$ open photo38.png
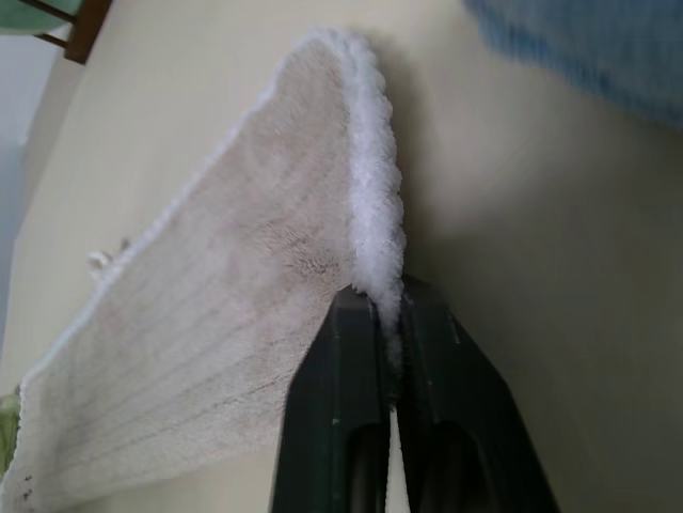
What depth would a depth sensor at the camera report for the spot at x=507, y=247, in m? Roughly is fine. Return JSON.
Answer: {"value_m": 0.09}
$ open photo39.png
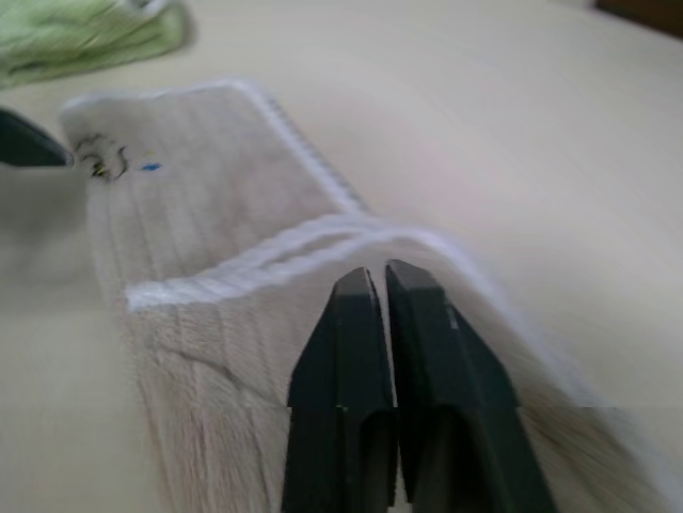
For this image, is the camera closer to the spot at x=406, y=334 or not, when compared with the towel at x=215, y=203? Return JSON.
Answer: {"value": true}
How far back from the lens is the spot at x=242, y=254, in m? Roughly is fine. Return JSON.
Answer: {"value_m": 0.18}
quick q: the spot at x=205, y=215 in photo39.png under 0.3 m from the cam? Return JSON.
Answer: {"value": true}
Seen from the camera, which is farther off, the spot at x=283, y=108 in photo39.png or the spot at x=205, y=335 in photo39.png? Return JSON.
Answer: {"value": "spot at x=283, y=108 in photo39.png"}
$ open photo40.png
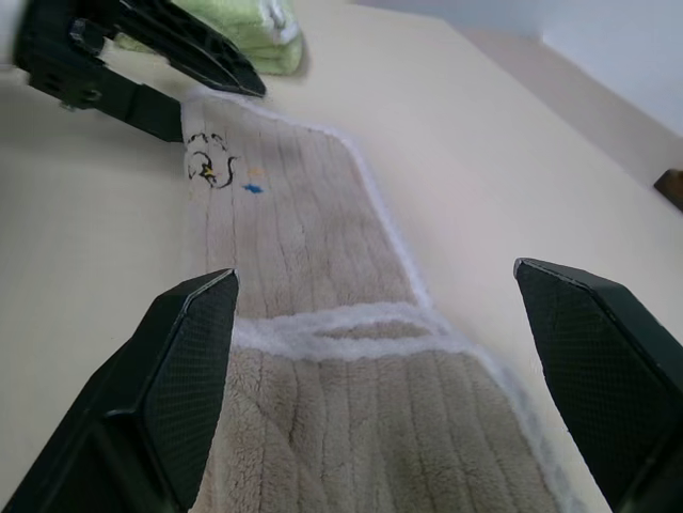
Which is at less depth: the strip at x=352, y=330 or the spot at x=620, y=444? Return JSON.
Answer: {"value": "spot at x=620, y=444"}
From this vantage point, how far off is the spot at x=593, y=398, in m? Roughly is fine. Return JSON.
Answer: {"value_m": 0.07}
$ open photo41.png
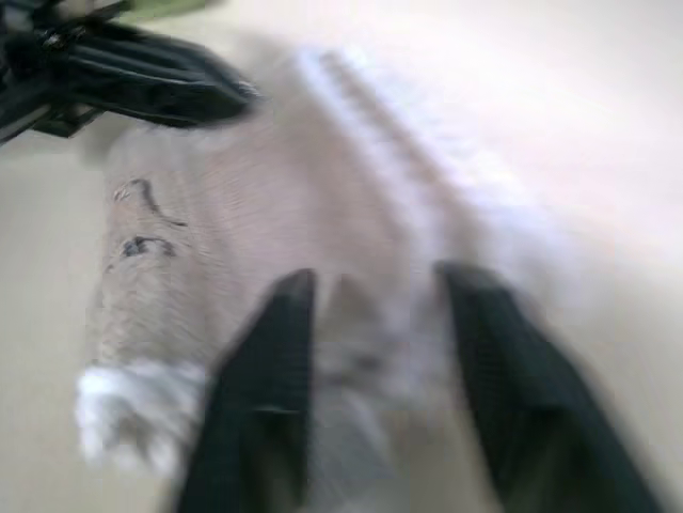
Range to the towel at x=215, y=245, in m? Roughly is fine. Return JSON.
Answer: {"value_m": 0.13}
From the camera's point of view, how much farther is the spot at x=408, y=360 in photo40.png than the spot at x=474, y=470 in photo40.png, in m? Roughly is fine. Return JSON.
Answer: {"value_m": 0.03}
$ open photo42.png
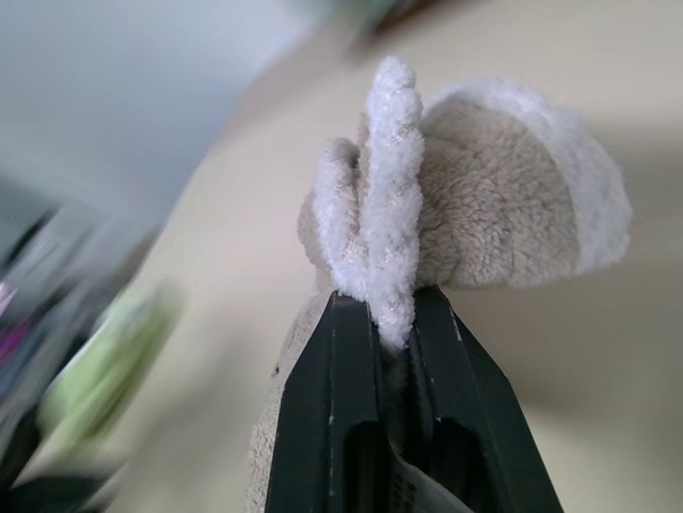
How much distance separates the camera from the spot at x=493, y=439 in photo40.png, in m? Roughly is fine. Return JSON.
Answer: {"value_m": 0.15}
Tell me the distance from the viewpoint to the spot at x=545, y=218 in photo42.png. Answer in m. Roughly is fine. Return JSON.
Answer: {"value_m": 0.08}
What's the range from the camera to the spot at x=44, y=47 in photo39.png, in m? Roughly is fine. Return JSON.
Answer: {"value_m": 0.31}
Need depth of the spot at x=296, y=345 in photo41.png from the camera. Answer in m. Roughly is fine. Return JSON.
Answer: {"value_m": 0.07}
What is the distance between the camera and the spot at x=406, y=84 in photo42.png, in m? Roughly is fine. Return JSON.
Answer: {"value_m": 0.07}
